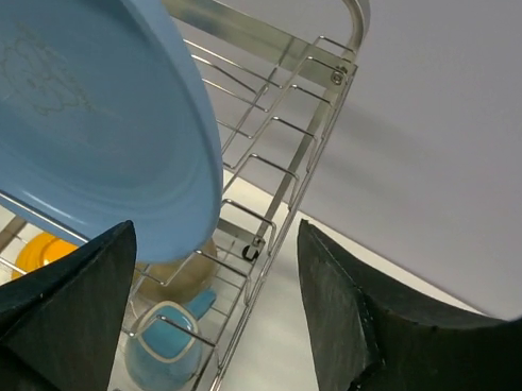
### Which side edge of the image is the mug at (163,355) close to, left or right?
left

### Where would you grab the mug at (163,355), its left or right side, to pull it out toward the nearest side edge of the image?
left

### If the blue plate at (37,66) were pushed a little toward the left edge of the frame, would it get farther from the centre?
yes

